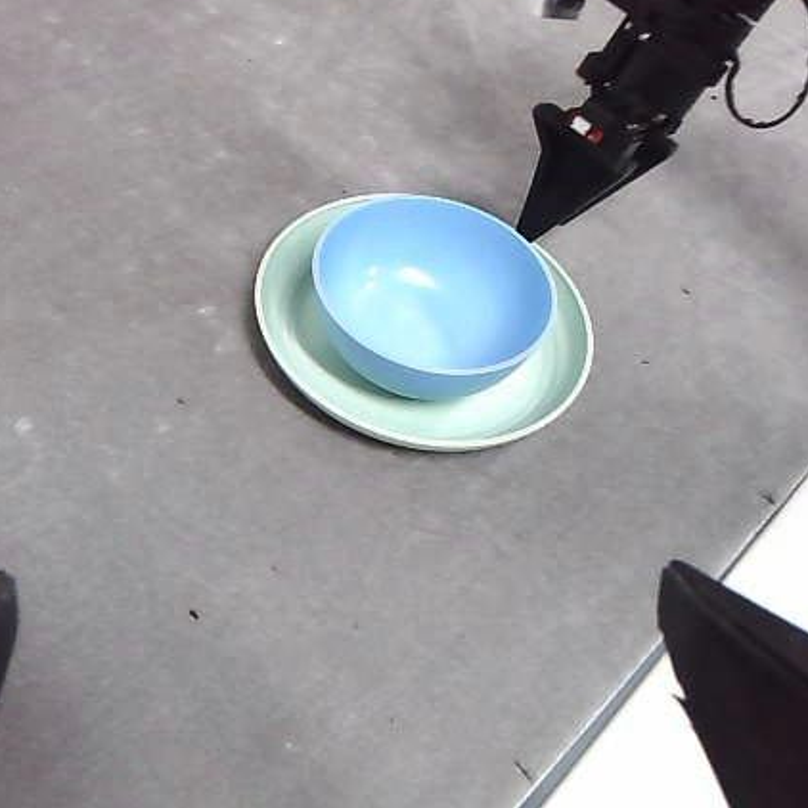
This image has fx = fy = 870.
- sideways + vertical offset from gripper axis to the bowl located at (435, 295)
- The sideways and vertical offset from the gripper's axis to the bowl located at (435, 295) is 6 cm to the right and 6 cm down.
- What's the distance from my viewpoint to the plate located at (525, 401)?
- Around 51 cm.
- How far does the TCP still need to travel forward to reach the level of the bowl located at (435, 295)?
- 41 cm more.
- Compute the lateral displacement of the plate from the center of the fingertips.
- About 11 cm to the right, I think.
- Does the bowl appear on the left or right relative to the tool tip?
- The answer is right.
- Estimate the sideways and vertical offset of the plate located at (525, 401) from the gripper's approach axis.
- Go 11 cm to the right and 12 cm down.
